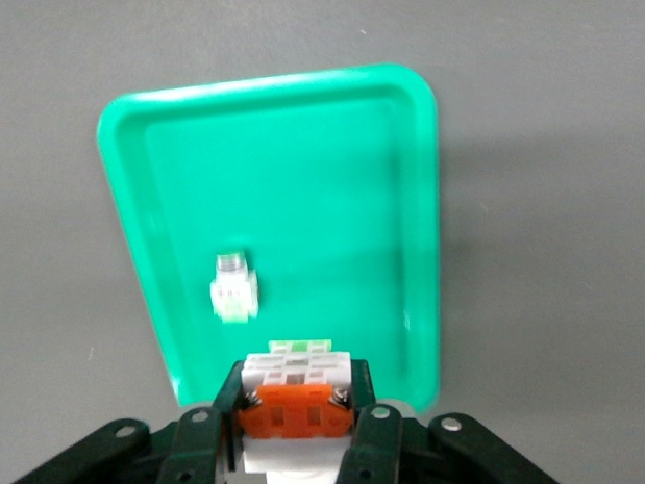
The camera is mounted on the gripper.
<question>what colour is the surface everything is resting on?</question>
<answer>The surface is grey.</answer>
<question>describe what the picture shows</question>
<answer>A top-down view of a green tray on a grey surface with a small white part in it, and a black gripper with white and orange pieces between its arms at the bottom edge.</answer>
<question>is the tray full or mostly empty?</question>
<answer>It's mostly empty, with just one small part lying in it.</answer>
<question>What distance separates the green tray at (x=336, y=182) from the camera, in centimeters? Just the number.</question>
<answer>35.1</answer>
